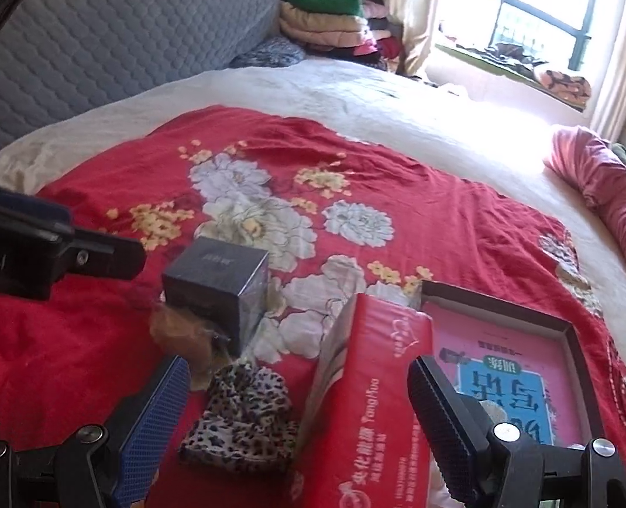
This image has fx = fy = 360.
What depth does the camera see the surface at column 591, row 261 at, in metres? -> Approximately 0.589 m
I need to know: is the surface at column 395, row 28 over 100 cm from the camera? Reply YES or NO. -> YES
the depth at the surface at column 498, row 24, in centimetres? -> Approximately 263.8 cm
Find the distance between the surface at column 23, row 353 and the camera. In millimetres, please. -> Approximately 246 mm
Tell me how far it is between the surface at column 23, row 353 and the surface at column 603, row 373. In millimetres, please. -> Approximately 657 mm
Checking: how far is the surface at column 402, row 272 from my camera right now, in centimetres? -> Approximately 43.8 cm
